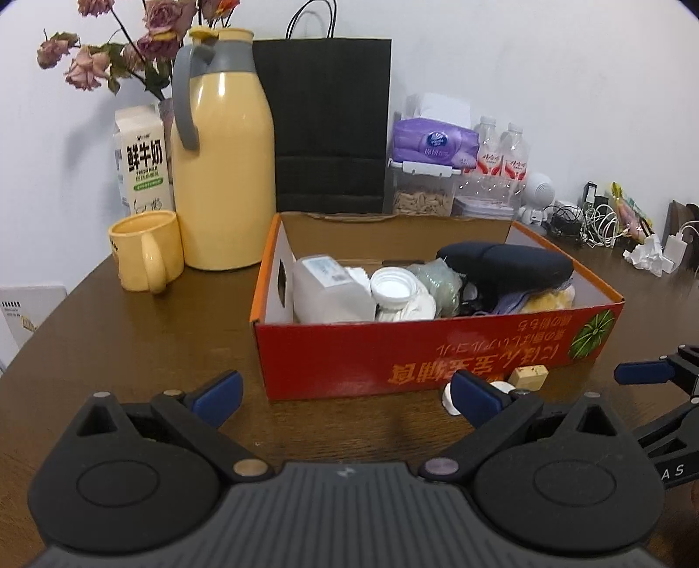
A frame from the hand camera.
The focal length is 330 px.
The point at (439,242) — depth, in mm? ~426 millimeters
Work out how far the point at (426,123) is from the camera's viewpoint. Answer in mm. ~459 millimeters
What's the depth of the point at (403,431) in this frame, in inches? ~8.1 inches
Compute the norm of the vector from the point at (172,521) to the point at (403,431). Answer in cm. ~18.9 centimeters
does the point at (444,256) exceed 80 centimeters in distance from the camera no
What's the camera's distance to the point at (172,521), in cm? ~3.9 centimeters
